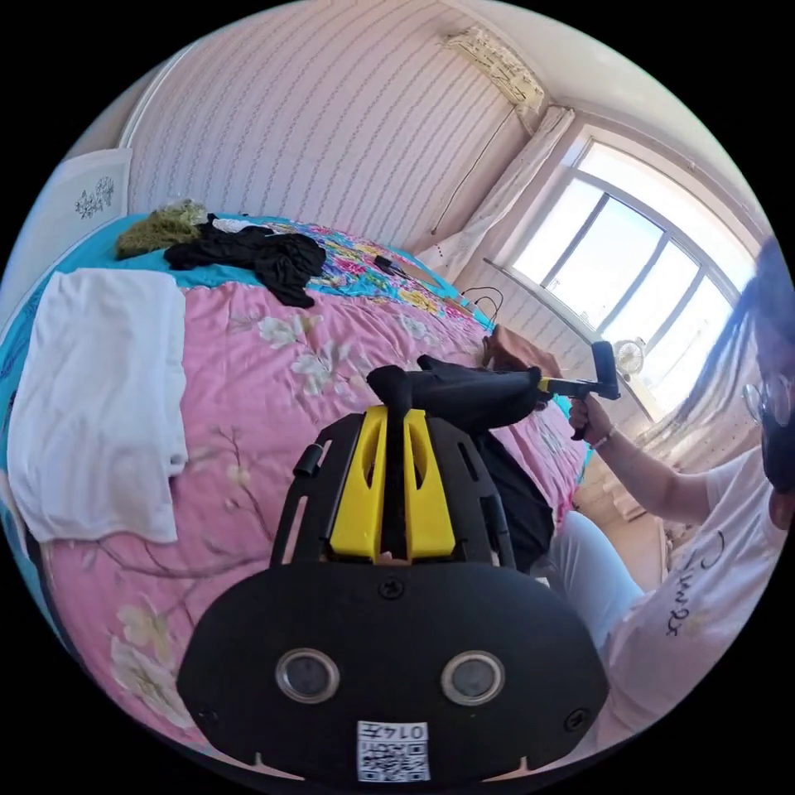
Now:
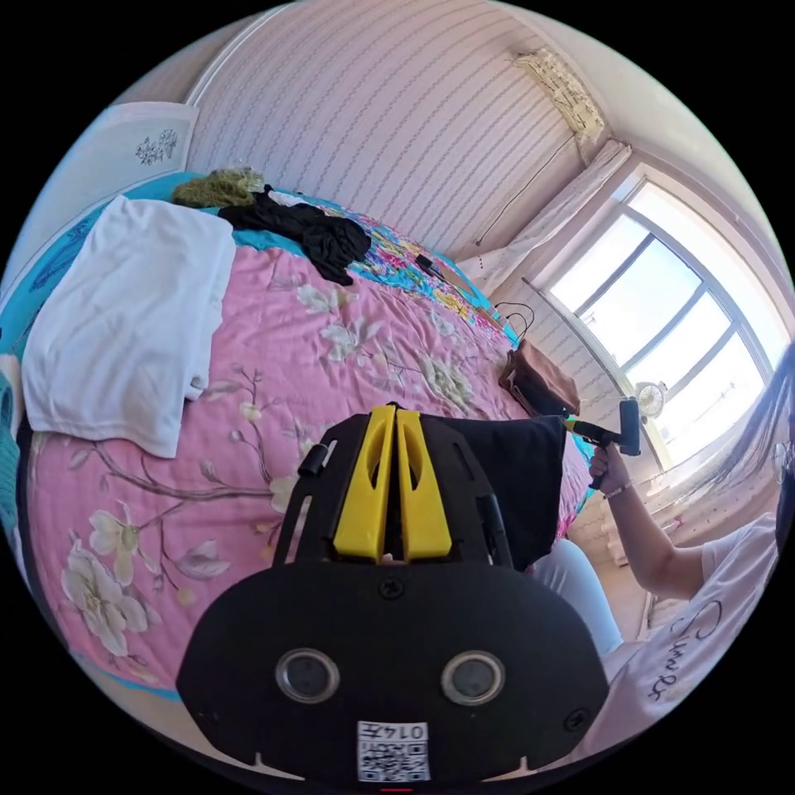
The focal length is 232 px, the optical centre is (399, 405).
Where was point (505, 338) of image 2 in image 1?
[477, 324]
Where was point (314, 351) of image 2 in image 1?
[288, 390]
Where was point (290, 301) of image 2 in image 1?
[253, 340]
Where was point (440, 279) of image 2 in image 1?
[403, 276]
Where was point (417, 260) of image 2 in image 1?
[376, 261]
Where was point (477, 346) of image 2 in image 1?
[452, 341]
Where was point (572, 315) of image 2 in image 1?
[539, 286]
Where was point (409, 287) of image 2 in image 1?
[373, 293]
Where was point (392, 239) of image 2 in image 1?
[347, 244]
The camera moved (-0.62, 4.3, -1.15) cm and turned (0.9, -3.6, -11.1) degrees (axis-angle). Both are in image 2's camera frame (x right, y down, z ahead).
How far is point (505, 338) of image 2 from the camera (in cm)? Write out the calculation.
In image 1: (477, 324)
Lens distortion: too large to triangulate
Depth by eye ≈ 124.3 cm
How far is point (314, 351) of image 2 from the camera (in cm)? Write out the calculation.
In image 1: (288, 390)
Lens distortion: too large to triangulate
Depth by eye ≈ 39.5 cm
